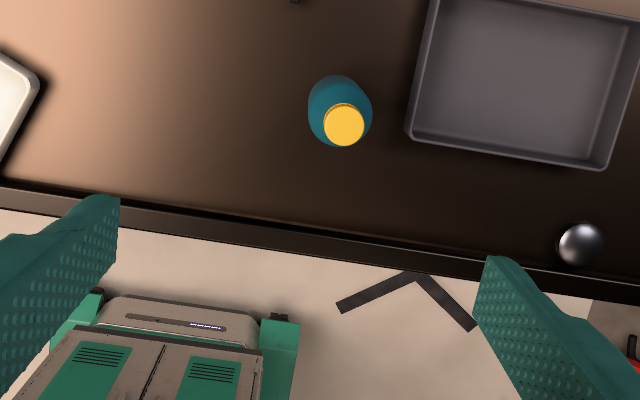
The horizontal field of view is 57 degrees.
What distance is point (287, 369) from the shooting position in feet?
4.313

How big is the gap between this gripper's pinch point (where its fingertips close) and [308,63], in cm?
34.1

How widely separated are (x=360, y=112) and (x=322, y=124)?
0.096 ft

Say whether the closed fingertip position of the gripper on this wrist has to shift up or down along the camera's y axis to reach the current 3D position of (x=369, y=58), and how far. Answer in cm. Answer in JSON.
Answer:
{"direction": "up", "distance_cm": 14.6}

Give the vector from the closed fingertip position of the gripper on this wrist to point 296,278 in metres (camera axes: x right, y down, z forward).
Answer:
(-0.050, 0.168, 1.195)

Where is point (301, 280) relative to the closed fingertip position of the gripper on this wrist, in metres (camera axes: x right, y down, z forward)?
(-0.038, 0.173, 1.197)

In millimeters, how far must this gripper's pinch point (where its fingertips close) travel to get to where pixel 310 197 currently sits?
346

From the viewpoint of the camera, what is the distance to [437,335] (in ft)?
4.766

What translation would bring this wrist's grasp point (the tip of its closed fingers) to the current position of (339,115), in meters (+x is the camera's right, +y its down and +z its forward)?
(0.020, -0.078, 0.192)

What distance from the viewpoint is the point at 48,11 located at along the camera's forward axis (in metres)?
0.501

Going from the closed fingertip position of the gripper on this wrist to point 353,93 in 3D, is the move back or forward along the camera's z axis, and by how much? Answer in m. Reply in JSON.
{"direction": "forward", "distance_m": 0.229}

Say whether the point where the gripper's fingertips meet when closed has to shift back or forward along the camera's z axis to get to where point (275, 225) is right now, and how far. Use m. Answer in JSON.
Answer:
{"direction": "forward", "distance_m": 0.337}

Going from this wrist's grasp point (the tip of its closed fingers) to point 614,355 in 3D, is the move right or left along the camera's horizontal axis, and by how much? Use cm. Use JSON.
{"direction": "right", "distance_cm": 8.0}

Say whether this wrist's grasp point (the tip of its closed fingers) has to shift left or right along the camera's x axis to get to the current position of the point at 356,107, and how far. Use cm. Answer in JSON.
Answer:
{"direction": "right", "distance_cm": 3.3}

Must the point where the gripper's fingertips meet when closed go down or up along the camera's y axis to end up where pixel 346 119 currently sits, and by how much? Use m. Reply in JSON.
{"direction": "up", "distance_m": 0.076}

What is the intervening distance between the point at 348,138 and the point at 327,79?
4.12 inches

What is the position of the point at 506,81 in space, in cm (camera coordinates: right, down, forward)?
(16.7, -10.6, 52.2)

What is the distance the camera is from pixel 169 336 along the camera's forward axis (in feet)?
3.971

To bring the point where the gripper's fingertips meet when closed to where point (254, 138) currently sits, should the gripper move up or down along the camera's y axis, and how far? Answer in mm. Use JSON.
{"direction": "up", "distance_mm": 77}
